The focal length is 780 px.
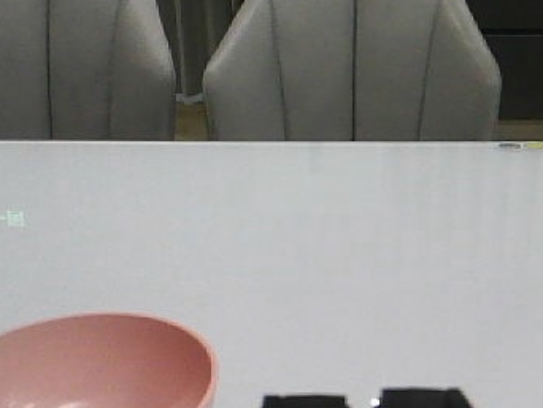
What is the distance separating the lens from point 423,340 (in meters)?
0.501

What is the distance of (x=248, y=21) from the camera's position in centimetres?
127.1

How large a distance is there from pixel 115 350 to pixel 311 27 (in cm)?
96.2

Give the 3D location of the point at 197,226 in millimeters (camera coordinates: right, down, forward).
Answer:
(-64, 20, 694)

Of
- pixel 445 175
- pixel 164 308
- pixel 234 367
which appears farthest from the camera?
pixel 445 175

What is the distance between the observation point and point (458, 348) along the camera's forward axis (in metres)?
0.489

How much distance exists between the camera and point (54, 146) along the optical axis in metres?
0.925

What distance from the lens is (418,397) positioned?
4.20 inches

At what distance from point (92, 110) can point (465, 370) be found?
1040 mm

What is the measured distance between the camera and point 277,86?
129.3cm

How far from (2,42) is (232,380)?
1.076 meters

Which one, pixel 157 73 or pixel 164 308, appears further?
pixel 157 73

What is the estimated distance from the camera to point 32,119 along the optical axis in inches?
55.59

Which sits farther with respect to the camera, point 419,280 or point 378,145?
point 378,145

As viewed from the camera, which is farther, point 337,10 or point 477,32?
point 337,10

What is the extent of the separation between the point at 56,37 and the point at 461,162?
2.717 ft

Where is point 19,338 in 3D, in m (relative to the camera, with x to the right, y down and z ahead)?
(-0.128, 0.069, 0.412)

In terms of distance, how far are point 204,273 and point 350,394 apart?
195 mm

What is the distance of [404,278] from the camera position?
0.585m

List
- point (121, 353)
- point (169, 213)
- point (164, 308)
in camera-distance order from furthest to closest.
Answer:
point (169, 213) > point (164, 308) > point (121, 353)

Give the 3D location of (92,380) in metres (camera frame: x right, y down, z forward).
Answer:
(-0.094, 0.093, 0.422)

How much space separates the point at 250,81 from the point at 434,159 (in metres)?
0.483

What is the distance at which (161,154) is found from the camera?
89.0cm
